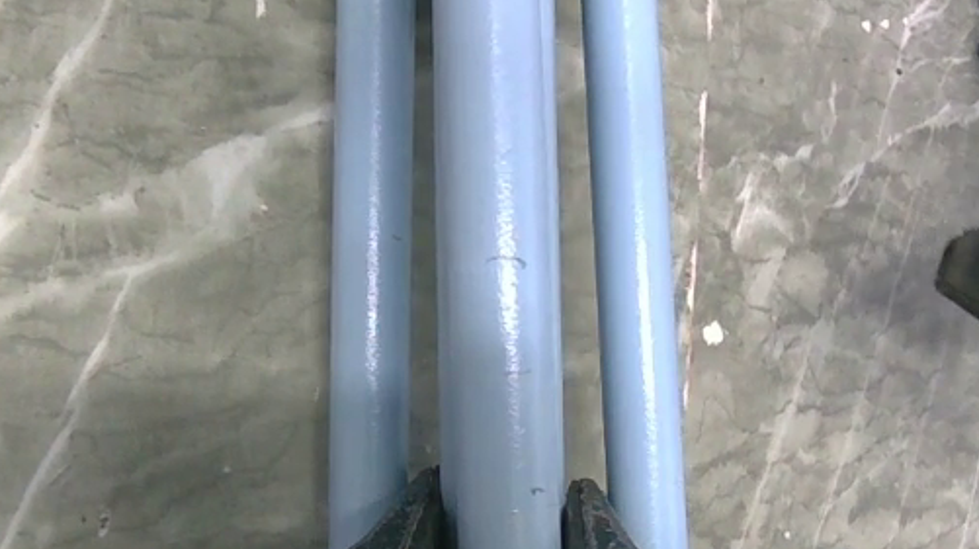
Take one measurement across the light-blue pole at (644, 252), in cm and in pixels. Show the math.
Actual size ≈ 1.2 cm
Edges: (597, 254), (671, 251)
Size in the image = sqrt((671 - 597)^2 + (254 - 251)^2) = 74 px
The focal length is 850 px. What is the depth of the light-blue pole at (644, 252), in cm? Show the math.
Depth = focal length * actual size / size in the image = 850 * 1.2 / 74 = 13.8 cm
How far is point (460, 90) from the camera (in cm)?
10.6
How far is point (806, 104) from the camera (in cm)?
23.9
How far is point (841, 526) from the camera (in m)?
0.245
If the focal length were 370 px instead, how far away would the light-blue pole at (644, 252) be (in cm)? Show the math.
Depth = focal length * actual size / size in the image = 370 * 1.2 / 74 = 6.0 cm
